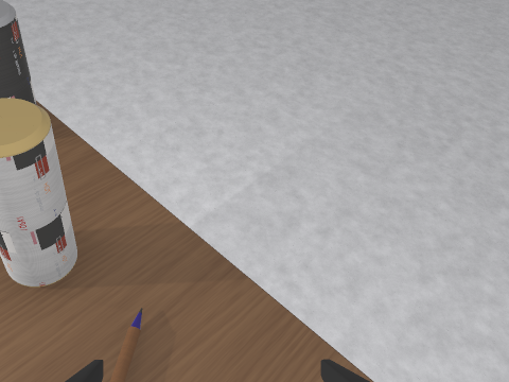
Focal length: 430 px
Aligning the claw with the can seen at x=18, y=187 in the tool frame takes 4 inches left and 3 inches up.
